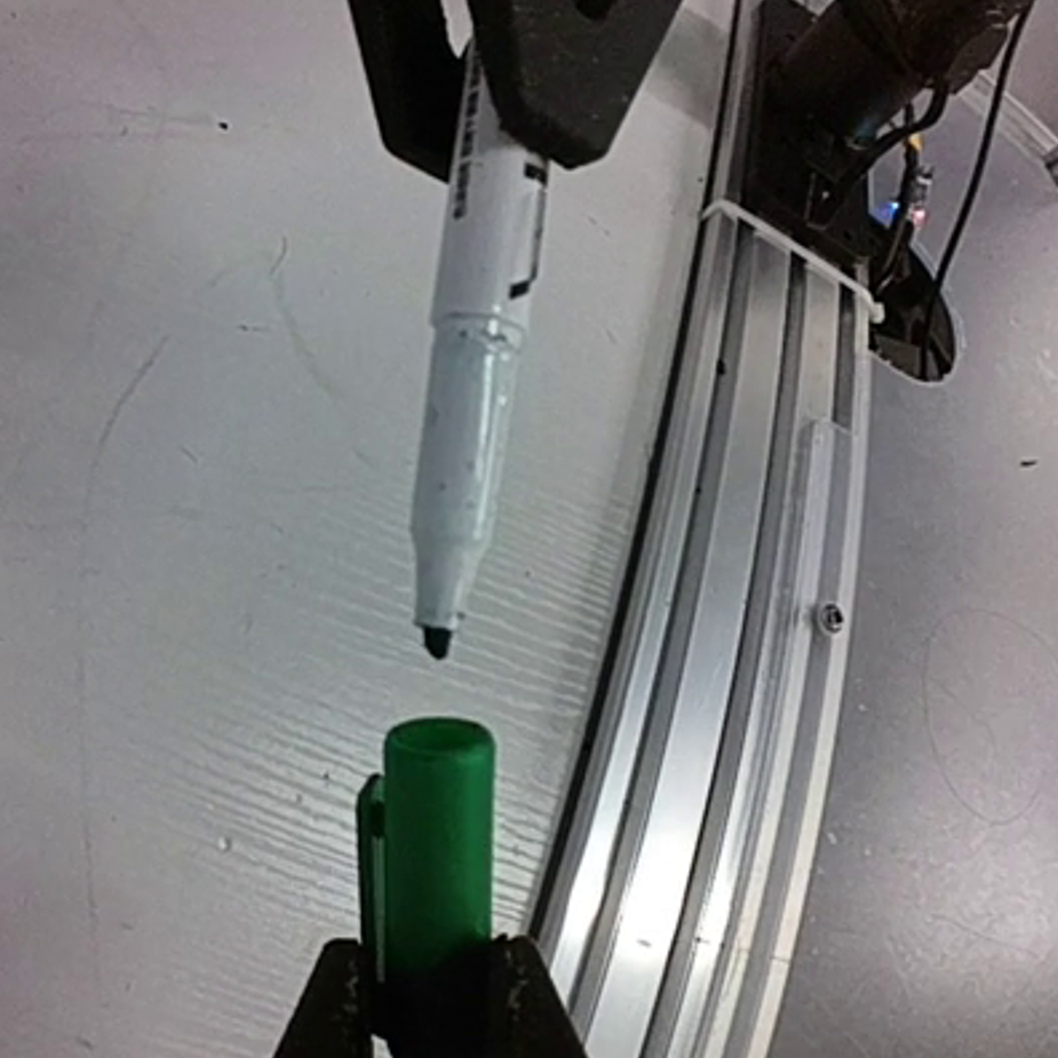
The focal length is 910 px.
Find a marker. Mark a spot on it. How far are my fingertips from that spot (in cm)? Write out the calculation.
Where the fingertips would meet: at (442, 967), depth ≈ 9.4 cm
Marker: at (495, 223), depth ≈ 8.4 cm
Ahead = object depth - fingertip depth = 8.4 - 9.4 = -1.0 cm
Right of the fingertips ≈ 0.5 cm
Down from the fingertips ≈ -7.9 cm
Distance = √(ahead² + right² + down²) = √((-1.0)² + 0.5² + (-7.9)²) = 8.0 cm
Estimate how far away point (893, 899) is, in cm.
28.2
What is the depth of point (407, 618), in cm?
26.8
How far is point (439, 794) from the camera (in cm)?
8.1
